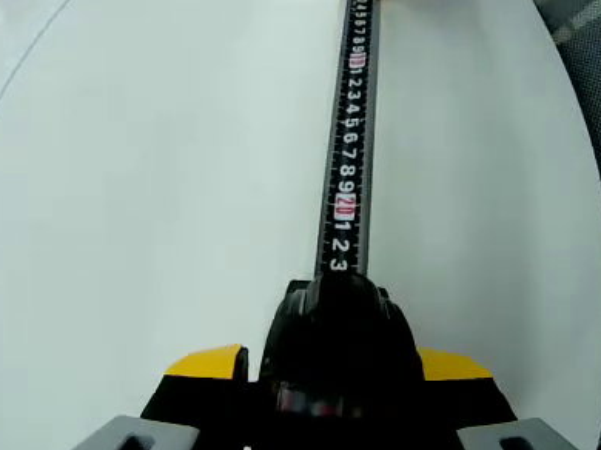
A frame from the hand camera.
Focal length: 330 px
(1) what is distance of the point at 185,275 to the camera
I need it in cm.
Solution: 16.5 cm
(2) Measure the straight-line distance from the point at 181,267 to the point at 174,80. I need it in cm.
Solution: 13.4 cm
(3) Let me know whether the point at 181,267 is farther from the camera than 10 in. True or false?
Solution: false
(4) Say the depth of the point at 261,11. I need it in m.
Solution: 0.226 m
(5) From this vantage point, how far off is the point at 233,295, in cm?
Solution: 16.1 cm
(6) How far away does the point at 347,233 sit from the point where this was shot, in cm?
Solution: 15.7 cm
